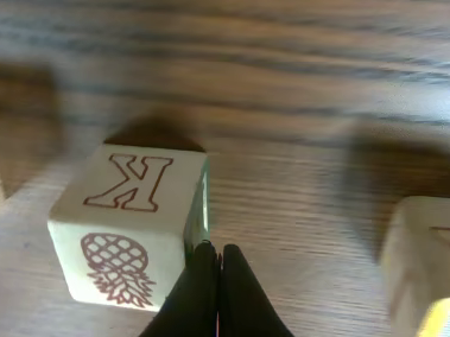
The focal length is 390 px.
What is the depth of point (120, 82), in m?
0.097
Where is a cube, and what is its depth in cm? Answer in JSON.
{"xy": [128, 220], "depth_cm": 8.4}
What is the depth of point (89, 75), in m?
0.097
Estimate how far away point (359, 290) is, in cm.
12.2
